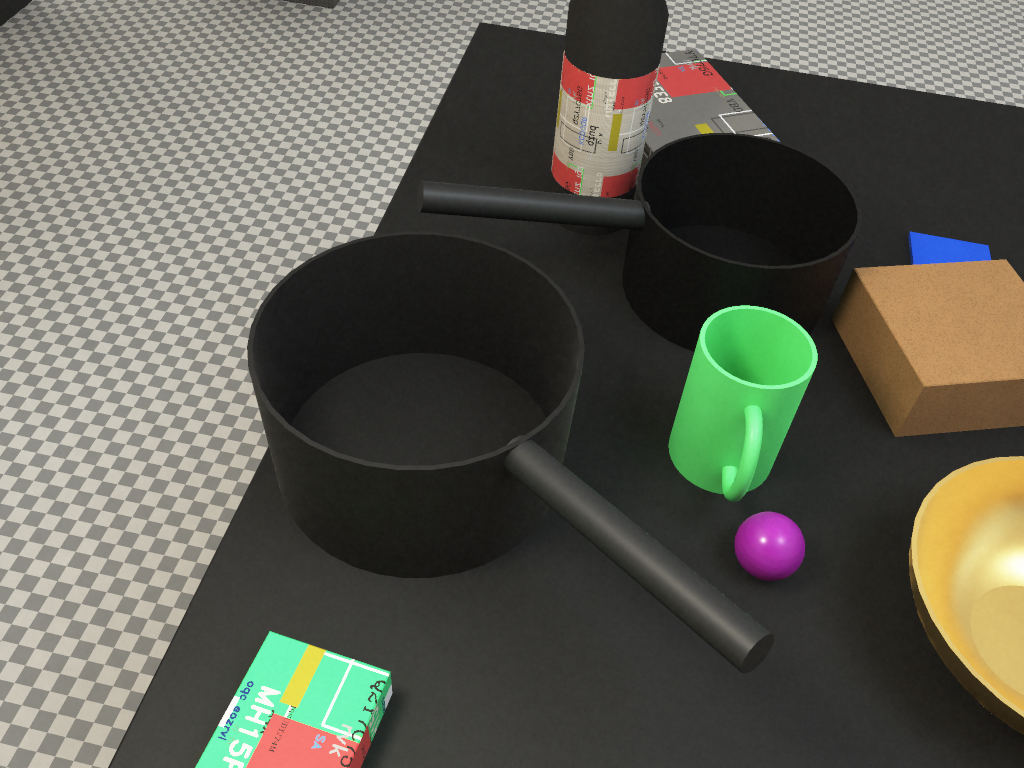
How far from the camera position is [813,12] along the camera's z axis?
271.3 centimetres

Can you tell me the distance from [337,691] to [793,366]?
0.346 meters

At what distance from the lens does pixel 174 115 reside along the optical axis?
216.6 centimetres

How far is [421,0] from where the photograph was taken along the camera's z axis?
103.20 inches

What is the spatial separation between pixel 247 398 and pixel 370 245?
105.2 centimetres

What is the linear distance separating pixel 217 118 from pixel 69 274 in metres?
0.583

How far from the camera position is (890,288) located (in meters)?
0.705

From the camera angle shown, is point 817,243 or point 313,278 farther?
point 817,243

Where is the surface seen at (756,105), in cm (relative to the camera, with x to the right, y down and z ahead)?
(25.7, -29.2, 97.9)

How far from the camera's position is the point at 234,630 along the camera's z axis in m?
0.548

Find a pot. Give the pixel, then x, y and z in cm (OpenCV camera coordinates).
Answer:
(442, 393), at (-5.0, 0.7, 67.7)

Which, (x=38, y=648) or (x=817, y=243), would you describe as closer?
(x=817, y=243)

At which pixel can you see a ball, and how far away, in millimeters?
(769, 546), 564 millimeters

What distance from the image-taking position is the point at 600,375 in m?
0.704

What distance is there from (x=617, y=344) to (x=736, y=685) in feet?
0.922

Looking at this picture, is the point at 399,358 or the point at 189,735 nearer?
the point at 189,735

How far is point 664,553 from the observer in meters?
0.444

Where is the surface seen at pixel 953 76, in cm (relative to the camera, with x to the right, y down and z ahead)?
(118.6, -82.6, 250.6)

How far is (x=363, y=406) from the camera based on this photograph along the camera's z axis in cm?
66.5
